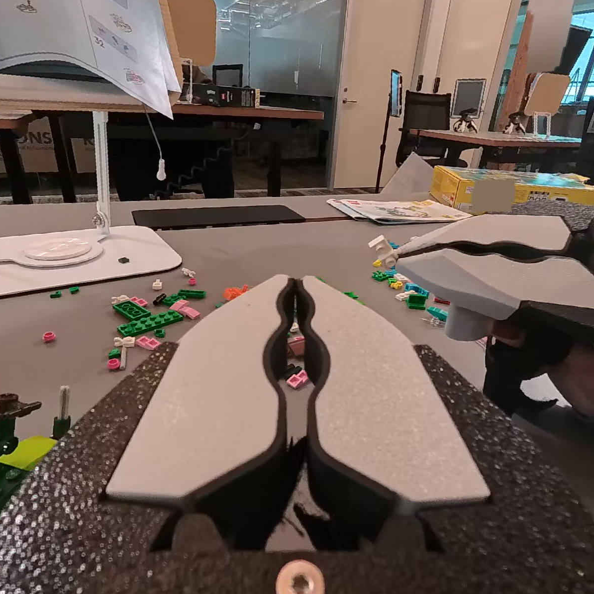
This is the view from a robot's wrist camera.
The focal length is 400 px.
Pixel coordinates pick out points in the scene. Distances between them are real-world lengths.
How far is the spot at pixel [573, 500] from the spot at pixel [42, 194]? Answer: roughly 415.1 cm
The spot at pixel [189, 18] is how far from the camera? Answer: roughly 151.7 cm
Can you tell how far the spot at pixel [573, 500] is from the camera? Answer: roughly 6.3 cm
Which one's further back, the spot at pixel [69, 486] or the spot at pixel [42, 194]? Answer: the spot at pixel [42, 194]
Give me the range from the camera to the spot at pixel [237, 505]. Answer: roughly 6.8 cm
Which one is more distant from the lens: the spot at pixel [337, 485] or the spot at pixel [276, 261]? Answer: the spot at pixel [276, 261]
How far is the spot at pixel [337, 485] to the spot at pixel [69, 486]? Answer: roughly 4.4 cm
